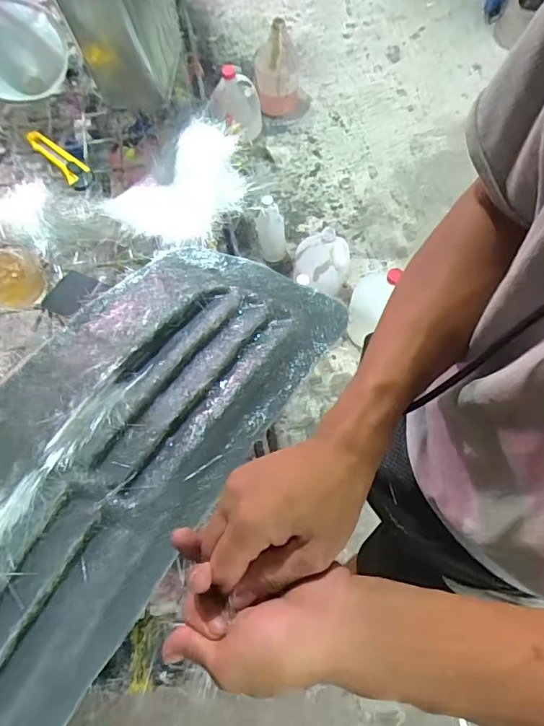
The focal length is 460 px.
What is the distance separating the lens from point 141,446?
0.495 meters

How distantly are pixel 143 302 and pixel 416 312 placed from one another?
13.90 inches

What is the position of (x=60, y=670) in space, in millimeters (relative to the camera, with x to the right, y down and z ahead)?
(-192, 279, 421)

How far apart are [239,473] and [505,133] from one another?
0.279m

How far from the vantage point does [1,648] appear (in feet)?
1.388

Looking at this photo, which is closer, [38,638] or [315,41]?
[38,638]

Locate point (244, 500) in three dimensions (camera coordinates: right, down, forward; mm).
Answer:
(-17, 87, 293)

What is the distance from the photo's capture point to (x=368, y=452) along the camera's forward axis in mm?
304

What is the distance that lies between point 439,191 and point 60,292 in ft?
4.352

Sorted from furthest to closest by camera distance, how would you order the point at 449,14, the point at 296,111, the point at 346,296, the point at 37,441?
1. the point at 449,14
2. the point at 296,111
3. the point at 346,296
4. the point at 37,441

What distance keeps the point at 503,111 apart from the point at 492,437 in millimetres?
214

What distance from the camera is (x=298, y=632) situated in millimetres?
269

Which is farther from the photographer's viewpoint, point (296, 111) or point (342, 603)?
point (296, 111)

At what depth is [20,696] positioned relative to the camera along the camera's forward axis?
413mm

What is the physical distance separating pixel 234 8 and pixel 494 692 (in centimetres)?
205.5

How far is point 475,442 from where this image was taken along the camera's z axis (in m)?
0.352

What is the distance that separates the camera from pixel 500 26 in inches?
61.81

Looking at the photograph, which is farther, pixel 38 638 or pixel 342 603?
pixel 38 638

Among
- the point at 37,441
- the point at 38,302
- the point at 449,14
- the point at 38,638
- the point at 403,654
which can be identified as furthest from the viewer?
the point at 449,14

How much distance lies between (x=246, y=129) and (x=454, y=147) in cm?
71.4

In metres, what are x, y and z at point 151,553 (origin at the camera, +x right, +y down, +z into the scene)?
(-0.120, 0.190, 0.460)

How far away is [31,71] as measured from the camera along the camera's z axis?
0.741 meters

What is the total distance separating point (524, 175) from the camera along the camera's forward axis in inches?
11.39
